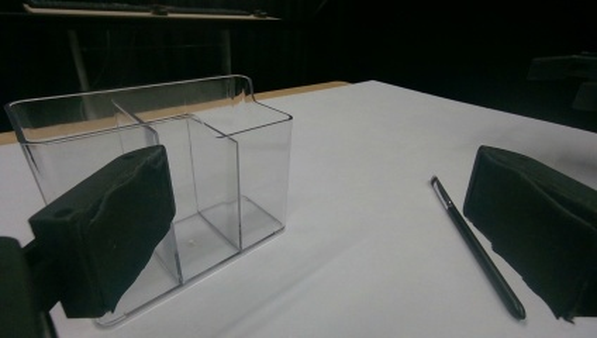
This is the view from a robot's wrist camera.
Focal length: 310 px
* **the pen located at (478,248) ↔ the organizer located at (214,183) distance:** 184 mm
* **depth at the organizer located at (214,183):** 161 mm
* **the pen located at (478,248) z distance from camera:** 212 mm
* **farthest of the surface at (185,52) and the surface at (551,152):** the surface at (185,52)
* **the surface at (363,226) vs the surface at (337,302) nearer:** the surface at (337,302)
